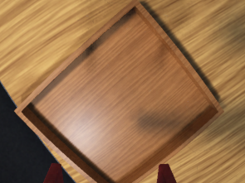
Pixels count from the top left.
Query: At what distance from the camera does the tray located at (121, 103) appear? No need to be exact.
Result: about 0.25m
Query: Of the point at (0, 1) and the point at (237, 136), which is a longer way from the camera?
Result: the point at (237, 136)
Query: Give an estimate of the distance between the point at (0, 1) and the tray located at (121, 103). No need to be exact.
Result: about 0.19m
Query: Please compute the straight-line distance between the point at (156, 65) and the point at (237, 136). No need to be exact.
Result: about 0.16m
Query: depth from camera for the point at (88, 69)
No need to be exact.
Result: about 0.24m
